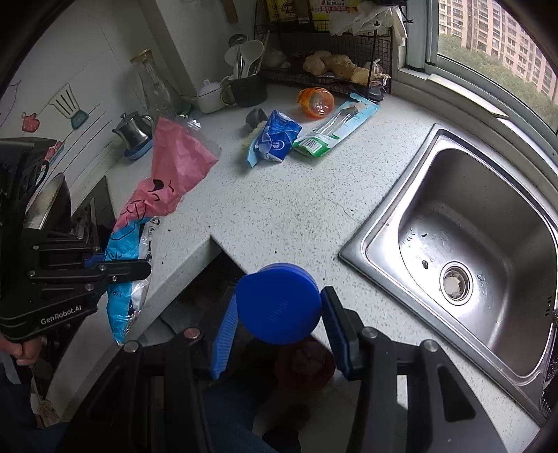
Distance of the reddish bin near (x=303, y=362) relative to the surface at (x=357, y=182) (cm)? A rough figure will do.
75 centimetres
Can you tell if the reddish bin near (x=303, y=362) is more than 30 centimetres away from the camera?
yes
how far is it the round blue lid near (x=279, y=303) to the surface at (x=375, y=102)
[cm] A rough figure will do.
49 centimetres
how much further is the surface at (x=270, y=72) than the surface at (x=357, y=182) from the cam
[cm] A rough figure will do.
18 centimetres
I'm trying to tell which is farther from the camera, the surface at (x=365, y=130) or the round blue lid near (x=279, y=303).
the surface at (x=365, y=130)
